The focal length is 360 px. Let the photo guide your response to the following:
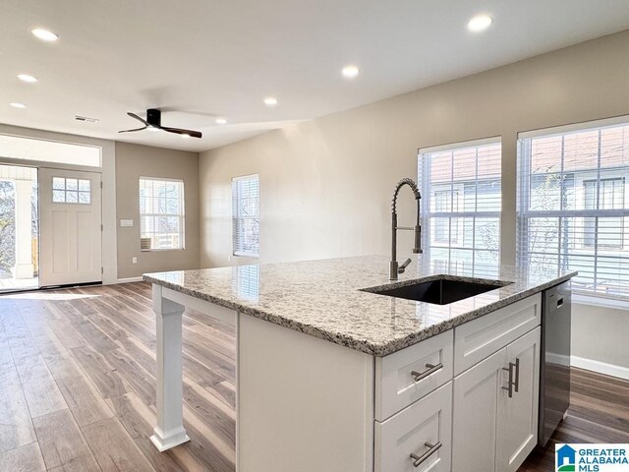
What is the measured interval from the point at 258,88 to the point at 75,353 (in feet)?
10.5

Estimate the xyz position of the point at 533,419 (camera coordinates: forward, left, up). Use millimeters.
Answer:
(1720, -1059, -887)

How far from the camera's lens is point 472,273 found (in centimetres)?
201

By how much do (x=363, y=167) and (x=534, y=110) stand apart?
1.95 m

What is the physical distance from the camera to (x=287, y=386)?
1096 mm

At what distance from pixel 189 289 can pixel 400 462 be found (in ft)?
3.39

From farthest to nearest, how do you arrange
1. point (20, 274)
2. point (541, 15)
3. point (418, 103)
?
point (20, 274) > point (418, 103) > point (541, 15)

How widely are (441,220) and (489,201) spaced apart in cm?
55

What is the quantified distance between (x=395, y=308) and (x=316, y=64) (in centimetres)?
284

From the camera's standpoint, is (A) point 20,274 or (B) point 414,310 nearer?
(B) point 414,310

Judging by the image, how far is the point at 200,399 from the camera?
2.41m

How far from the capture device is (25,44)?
116 inches

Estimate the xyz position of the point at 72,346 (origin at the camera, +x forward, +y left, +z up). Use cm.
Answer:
(338, 230, -105)

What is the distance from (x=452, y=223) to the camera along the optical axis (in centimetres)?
387

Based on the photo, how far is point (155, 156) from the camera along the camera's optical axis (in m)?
7.20

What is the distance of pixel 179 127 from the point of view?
571 centimetres

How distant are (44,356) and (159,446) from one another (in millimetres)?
1981

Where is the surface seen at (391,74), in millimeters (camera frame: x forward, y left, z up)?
(3566, -775, 1623)

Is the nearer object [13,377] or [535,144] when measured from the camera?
[13,377]

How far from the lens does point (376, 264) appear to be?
2.40 metres

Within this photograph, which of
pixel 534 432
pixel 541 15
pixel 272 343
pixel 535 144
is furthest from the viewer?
pixel 535 144

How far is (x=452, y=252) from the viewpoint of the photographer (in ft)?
12.7

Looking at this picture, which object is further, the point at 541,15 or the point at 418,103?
the point at 418,103
